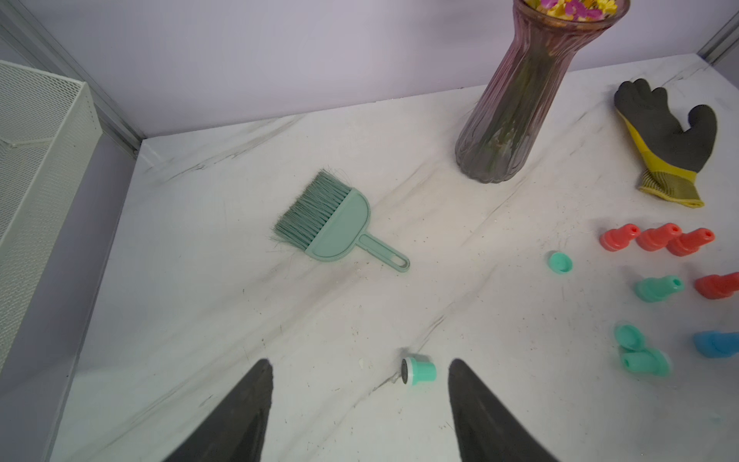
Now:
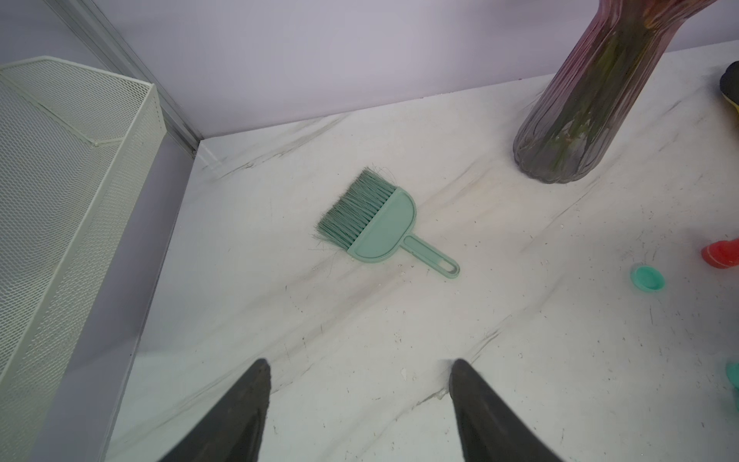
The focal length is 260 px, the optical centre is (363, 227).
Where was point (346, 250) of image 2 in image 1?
[304, 250]
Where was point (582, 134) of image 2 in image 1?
[509, 141]
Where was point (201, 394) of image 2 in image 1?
[154, 407]
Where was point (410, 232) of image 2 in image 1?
[365, 231]
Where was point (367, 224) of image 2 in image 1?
[324, 224]
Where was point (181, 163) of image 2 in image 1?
[121, 163]
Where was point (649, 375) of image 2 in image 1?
[561, 342]
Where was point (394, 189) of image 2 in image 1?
[349, 191]
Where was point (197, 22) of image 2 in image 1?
[134, 15]
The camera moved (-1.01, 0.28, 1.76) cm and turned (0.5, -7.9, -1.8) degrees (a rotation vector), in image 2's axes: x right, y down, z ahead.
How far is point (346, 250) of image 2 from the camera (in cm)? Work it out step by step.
Same point in image 1: (304, 250)
Lens distortion: small
Corrected for the turn = (304, 250) rotated by (-0.5, 7.9, 1.8) degrees = (340, 251)
Parallax in x = 340 − 346 = -6 px, too small to triangulate
Depth ≈ 35.6 cm
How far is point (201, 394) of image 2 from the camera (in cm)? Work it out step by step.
Same point in image 1: (154, 407)
Lens distortion: small, but non-square pixels can throw off triangulation
Depth ≈ 30.6 cm
